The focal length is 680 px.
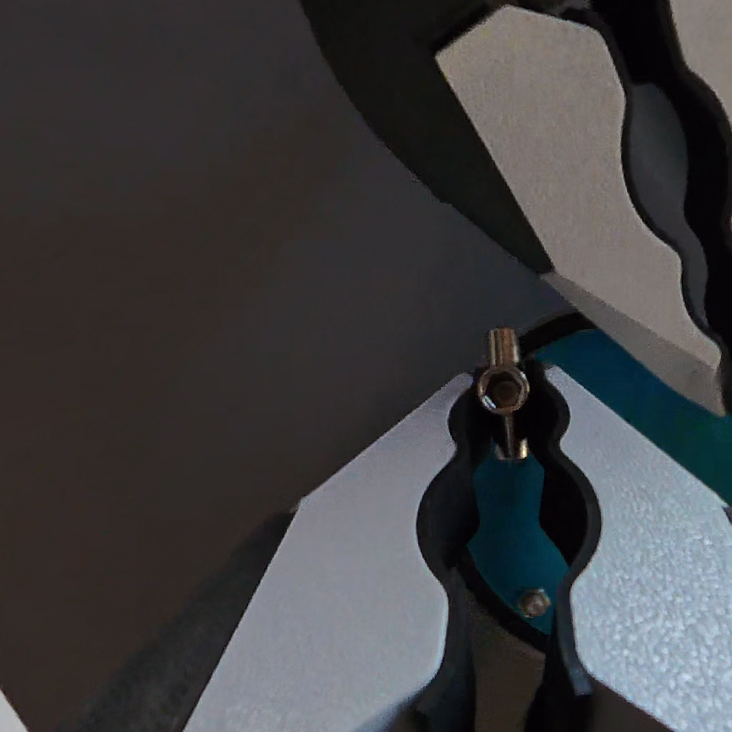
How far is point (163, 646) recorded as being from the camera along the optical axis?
0.263 feet

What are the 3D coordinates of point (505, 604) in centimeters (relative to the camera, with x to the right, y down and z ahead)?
(3.5, 5.9, 15.9)

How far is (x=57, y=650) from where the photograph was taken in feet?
0.718

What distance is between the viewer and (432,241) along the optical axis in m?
0.210

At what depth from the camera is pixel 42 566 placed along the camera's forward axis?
0.224 metres

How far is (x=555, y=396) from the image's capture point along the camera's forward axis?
4.66 inches

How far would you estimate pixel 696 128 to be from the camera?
12.4 cm

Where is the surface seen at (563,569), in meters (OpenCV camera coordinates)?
(0.048, 0.049, 0.153)

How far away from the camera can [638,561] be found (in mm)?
79

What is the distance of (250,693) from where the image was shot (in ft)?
0.236

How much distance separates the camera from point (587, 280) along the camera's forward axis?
124mm

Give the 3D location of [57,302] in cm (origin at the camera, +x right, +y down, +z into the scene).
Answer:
(-8.8, -1.7, 23.7)
